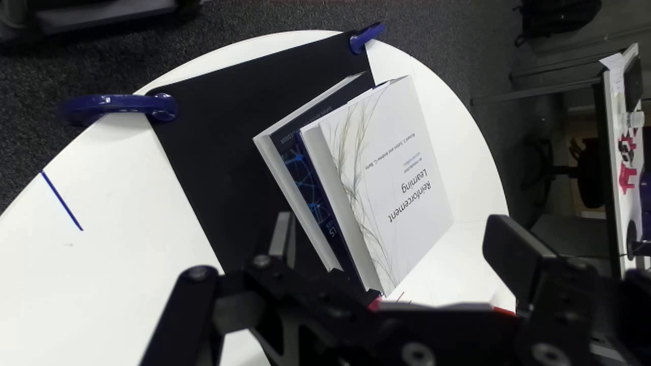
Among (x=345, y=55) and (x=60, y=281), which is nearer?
(x=60, y=281)

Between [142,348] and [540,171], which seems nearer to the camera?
[142,348]

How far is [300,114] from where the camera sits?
1.461 feet

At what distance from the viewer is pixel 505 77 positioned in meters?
2.612

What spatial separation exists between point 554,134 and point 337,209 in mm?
3617

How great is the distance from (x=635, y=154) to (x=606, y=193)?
469mm

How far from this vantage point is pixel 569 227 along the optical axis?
2.719 m

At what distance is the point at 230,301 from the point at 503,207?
3.222 ft

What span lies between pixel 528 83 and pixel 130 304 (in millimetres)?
3208

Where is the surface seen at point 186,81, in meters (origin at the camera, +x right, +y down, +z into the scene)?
(-0.153, -0.116, 0.398)

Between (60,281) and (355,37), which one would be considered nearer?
(60,281)

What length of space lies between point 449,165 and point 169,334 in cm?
75.6

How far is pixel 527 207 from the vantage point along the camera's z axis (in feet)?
9.355

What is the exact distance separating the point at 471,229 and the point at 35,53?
1.162 m

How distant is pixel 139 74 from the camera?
3.358 feet

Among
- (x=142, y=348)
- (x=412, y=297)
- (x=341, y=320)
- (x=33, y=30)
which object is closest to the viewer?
(x=341, y=320)

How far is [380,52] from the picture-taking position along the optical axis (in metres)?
0.612

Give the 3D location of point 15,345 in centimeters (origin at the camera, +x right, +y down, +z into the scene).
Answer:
(-27.1, 14.5, 30.9)

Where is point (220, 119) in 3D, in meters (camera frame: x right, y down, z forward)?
(-0.122, -0.077, 0.424)

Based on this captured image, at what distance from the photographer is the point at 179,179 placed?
1.296ft

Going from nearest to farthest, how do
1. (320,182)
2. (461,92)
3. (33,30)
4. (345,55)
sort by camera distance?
(320,182) < (345,55) < (33,30) < (461,92)

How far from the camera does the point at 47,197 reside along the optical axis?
1.054 ft

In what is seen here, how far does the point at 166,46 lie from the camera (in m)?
1.071
